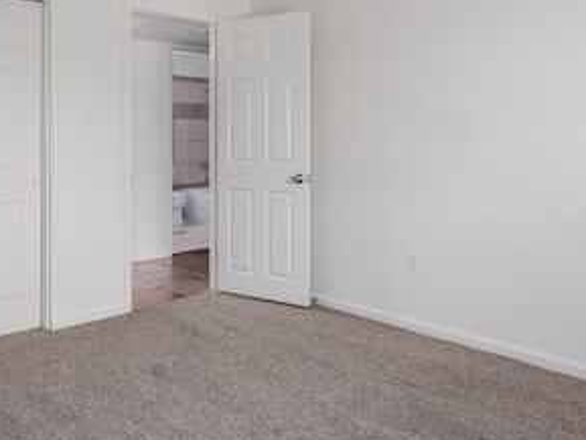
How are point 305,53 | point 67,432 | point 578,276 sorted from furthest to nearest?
point 305,53 → point 578,276 → point 67,432

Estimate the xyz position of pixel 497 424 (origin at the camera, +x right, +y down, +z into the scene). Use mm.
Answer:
(830, 825, 2713)

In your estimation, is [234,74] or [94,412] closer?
[94,412]

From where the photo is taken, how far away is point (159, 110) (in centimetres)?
579

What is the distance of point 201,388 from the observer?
9.60 ft

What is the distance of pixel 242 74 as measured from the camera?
4.26 meters

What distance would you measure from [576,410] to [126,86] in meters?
3.03

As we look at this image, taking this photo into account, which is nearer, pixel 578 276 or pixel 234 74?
pixel 578 276

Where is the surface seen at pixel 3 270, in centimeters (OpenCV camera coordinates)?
(-173, 29, 347)

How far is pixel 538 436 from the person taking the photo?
2622 millimetres

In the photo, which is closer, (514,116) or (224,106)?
(514,116)

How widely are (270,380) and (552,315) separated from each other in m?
1.49

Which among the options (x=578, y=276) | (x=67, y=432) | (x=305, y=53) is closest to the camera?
(x=67, y=432)

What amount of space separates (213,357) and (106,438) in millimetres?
933

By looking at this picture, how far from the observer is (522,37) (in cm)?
321

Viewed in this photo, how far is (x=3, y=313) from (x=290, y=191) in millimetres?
1973

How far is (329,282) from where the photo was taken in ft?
14.0

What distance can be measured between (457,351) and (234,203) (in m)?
1.81

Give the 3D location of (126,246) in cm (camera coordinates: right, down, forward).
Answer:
(-112, 17, 396)

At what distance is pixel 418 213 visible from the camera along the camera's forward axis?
3.75 metres

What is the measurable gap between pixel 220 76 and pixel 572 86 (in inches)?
93.9

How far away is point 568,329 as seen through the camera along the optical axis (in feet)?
10.7

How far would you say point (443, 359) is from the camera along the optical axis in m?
3.40
